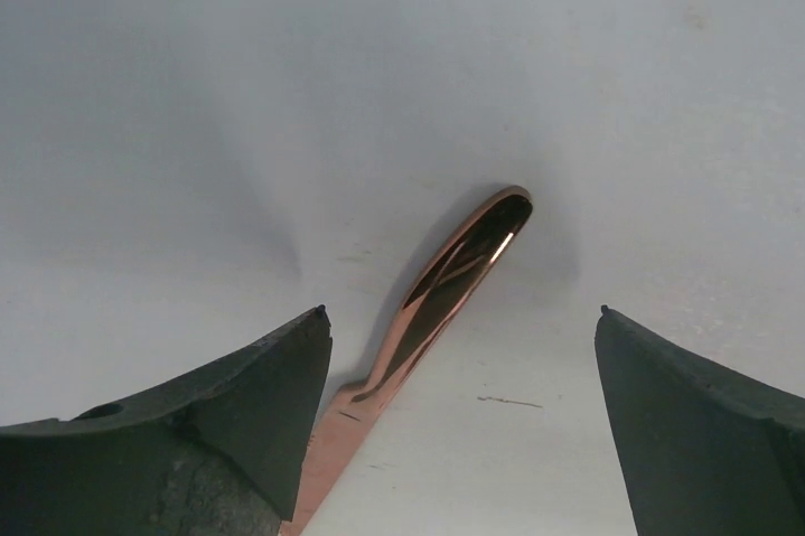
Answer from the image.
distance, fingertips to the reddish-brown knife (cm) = 2
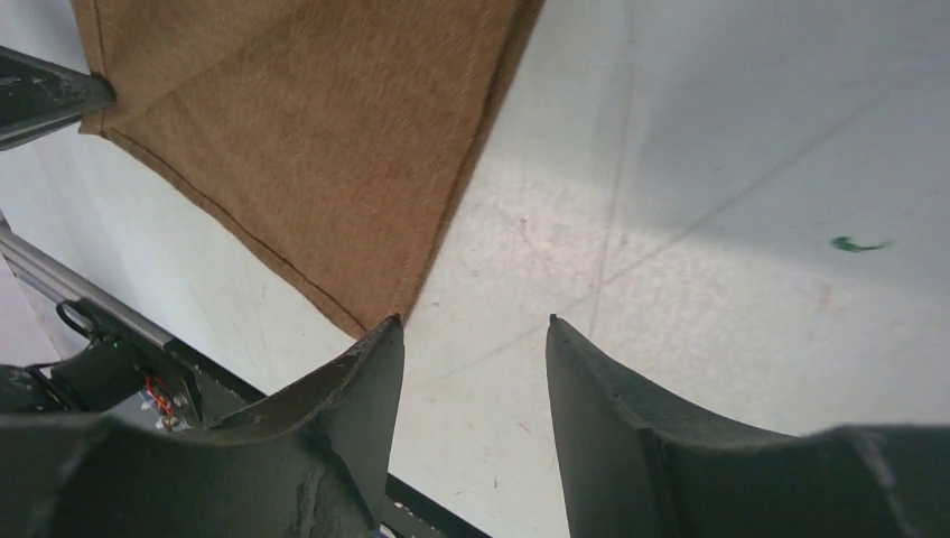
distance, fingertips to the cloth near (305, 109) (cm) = 13
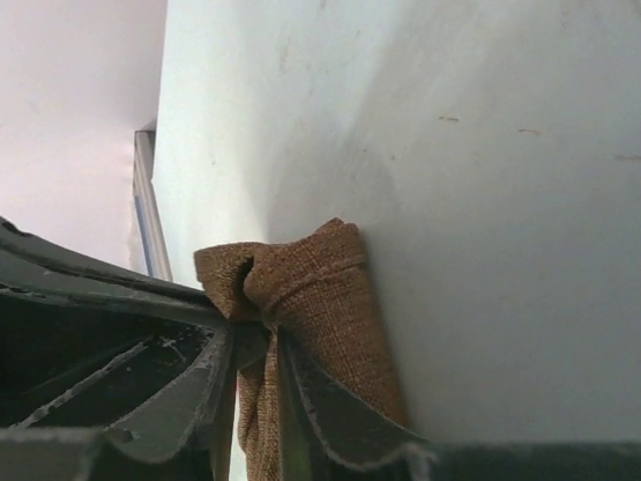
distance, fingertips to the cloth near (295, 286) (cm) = 3
